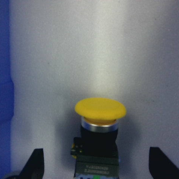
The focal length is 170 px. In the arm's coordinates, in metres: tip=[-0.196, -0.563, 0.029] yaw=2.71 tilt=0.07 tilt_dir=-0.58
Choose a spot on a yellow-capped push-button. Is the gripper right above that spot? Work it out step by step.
Yellow-capped push-button: pixel (99, 130)
Going straight down, the gripper lands at: (95, 151)
Error right in the picture ≈ 0.004 m
Error up in the picture ≈ 0.030 m
Picture right, in the arm's axes = (cos(yaw), sin(yaw)) = (cos(2.71), sin(2.71)) = (-0.908, 0.418)
Picture up, in the arm's axes = (-sin(yaw), cos(yaw)) = (-0.418, -0.908)
Move = error right · picture right + error up · picture up = 0.004 · (-0.908, 0.418) + 0.030 · (-0.418, -0.908) = (-0.016, -0.026) m
Target = tip + move = (-0.196, -0.563) + (-0.016, -0.026) = (-0.212, -0.589) m
Distance to move = √((-0.016)² + (-0.026)²) = 0.031 m
Lined up (within 0.02 m)? 0.031 ≥ 0.02, so no
